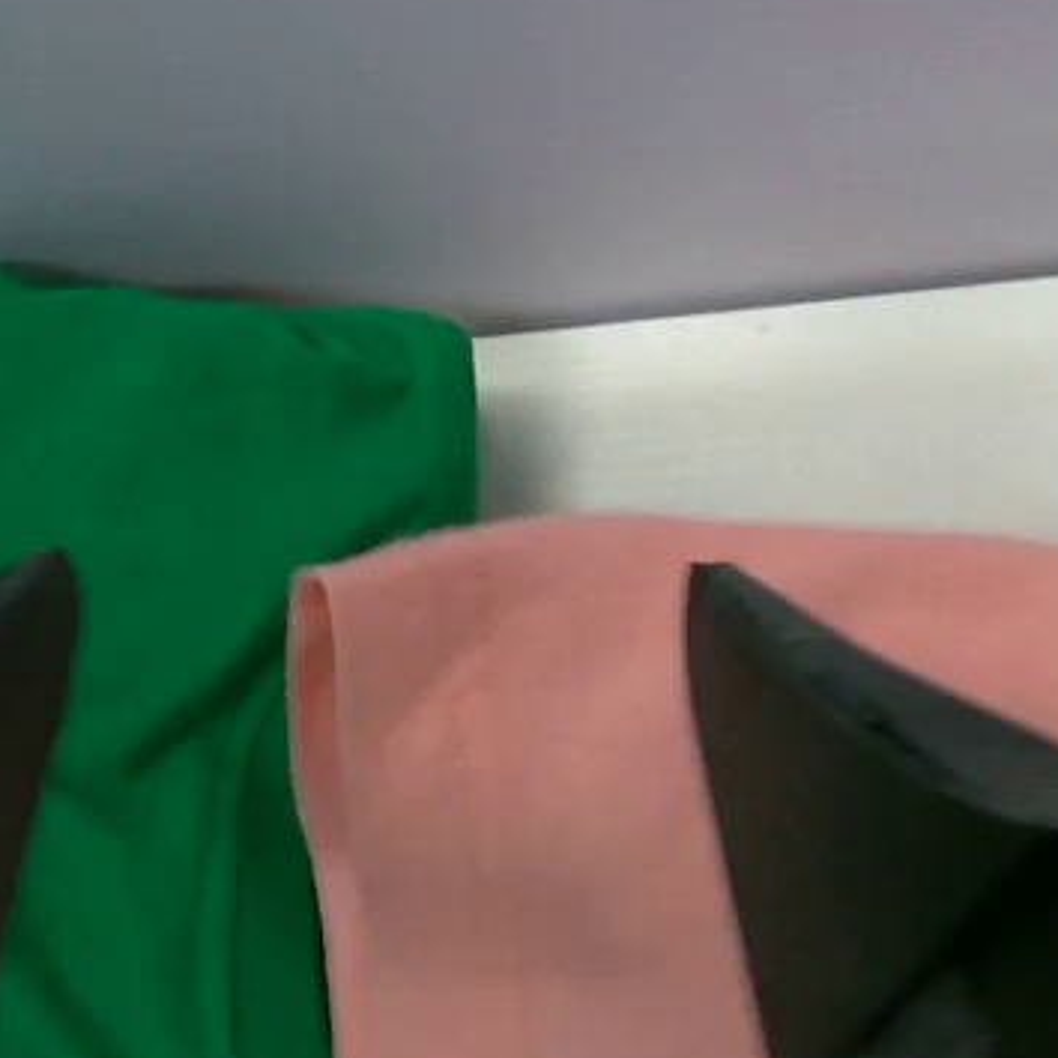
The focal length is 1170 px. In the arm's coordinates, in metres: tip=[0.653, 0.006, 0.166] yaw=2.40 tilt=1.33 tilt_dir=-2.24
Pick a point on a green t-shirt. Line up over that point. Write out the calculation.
Green t-shirt: at (204, 449)
Where the gripper would land: (587, 764)
Gap right in the picture ~ -0.063 m
Gap up in the picture ~ 0.055 m
Picture right, in the arm's axes = (cos(yaw), sin(yaw)) = (cos(2.40), sin(2.40)) = (-0.737, 0.675)
Picture up, in the arm's axes = (-sin(yaw), cos(yaw)) = (-0.675, -0.737)
Move = gap right * picture right + gap up * picture up = -0.063 * (-0.737, 0.675) + 0.055 * (-0.675, -0.737) = (0.009, -0.083) m
Target = tip + move = (0.653, 0.006) + (0.009, -0.083) = (0.662, -0.077) m
Distance to move = sqrt(0.009**2 + (-0.083)**2) = 0.083 m
Already lined up (within 0.02 m)? 0.083 >= 0.02, so no
